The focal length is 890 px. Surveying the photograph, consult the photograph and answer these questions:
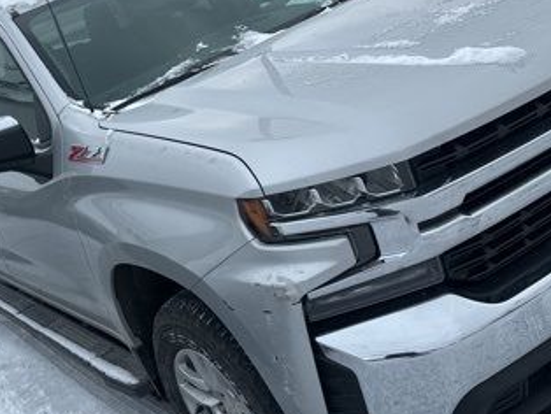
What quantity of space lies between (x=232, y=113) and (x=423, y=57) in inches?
21.9

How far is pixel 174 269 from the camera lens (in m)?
2.54

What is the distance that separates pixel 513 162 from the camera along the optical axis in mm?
2275

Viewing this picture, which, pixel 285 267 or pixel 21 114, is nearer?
pixel 285 267

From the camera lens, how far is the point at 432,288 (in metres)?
2.26

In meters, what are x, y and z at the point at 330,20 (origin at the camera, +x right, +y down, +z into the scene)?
(0.20, -0.68, 3.20)

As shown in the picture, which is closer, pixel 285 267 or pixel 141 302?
pixel 285 267

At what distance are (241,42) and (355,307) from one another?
54.5 inches

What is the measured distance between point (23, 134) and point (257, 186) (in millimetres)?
1108

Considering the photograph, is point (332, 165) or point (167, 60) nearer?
point (332, 165)

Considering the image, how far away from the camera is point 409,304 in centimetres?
224

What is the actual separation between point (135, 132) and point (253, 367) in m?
0.79

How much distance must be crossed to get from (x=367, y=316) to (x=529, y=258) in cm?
47

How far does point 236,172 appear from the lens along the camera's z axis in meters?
2.26

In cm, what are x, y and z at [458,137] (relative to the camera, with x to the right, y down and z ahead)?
(45, -17, 222)

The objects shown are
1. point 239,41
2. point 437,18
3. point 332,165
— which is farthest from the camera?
point 239,41

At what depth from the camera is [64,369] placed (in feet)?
15.0

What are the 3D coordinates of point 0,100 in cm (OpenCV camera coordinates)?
(-113, -44, 359)

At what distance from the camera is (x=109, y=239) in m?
2.84

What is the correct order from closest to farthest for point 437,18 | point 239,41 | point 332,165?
point 332,165 < point 437,18 < point 239,41

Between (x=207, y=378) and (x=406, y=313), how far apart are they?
0.82 meters

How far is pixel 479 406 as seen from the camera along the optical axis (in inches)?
89.7

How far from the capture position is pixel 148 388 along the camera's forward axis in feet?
10.7
